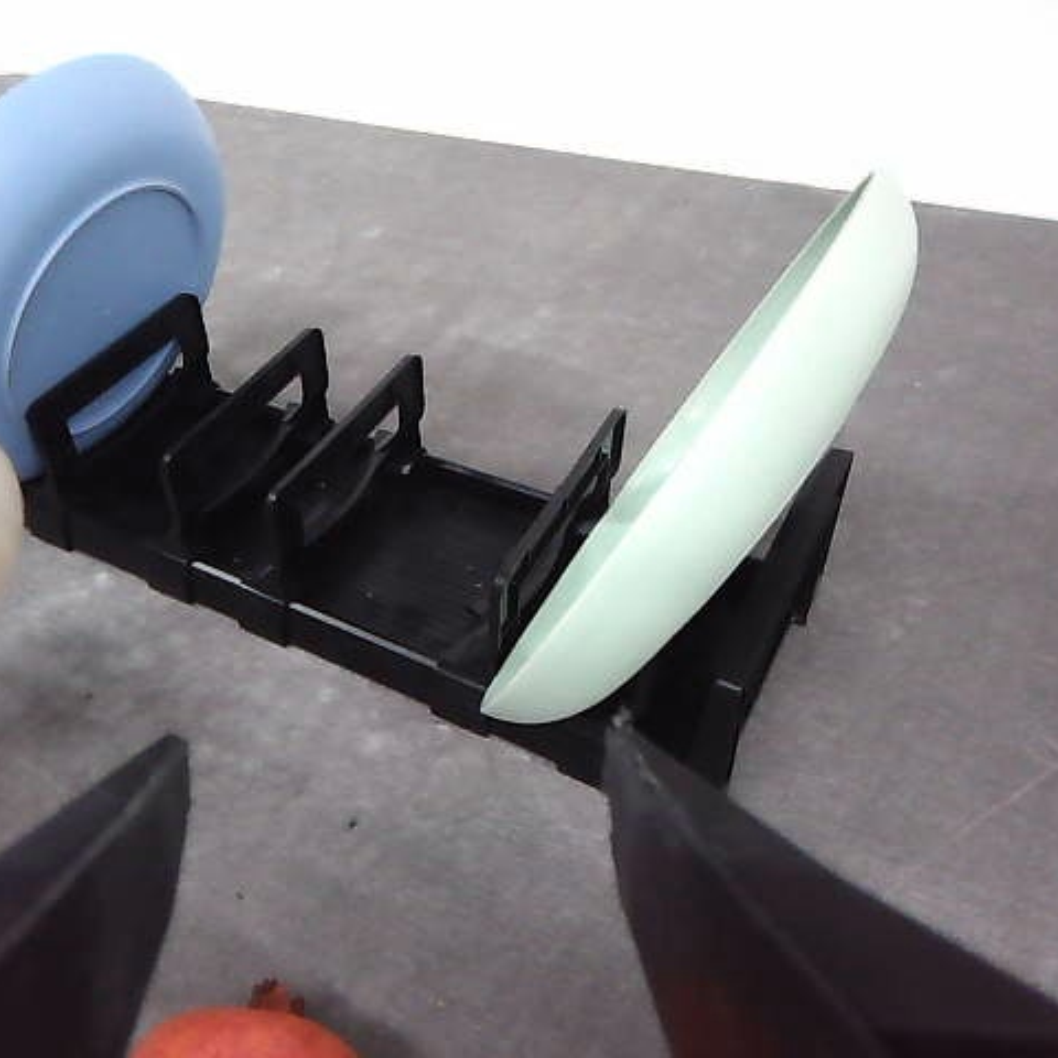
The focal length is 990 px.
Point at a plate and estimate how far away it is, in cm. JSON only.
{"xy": [730, 461], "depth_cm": 22.4}
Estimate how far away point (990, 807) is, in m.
0.329
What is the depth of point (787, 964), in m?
0.077
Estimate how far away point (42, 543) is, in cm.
46.7
